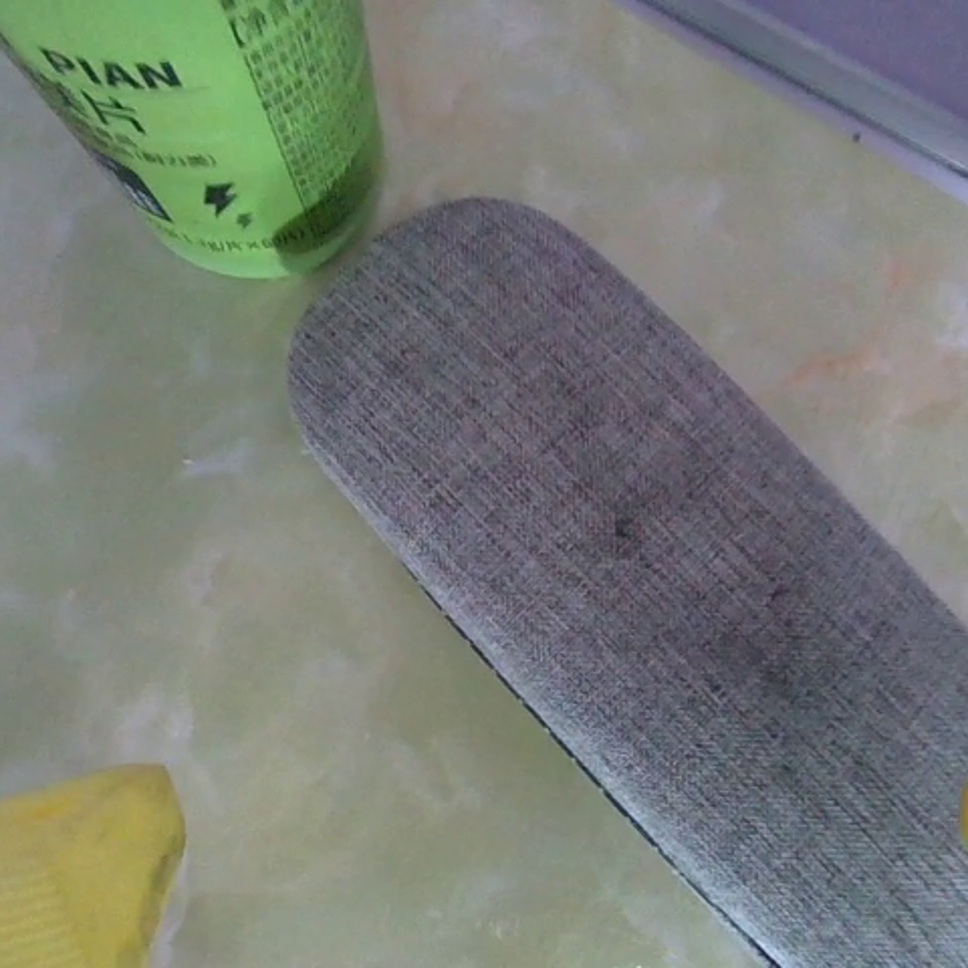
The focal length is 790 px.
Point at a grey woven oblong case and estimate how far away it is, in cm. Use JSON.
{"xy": [650, 585], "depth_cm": 12.7}
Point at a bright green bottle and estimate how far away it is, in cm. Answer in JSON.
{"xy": [236, 122], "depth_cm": 10.6}
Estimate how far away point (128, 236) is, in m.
0.152
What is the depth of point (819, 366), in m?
0.165
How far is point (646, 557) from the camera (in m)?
0.128
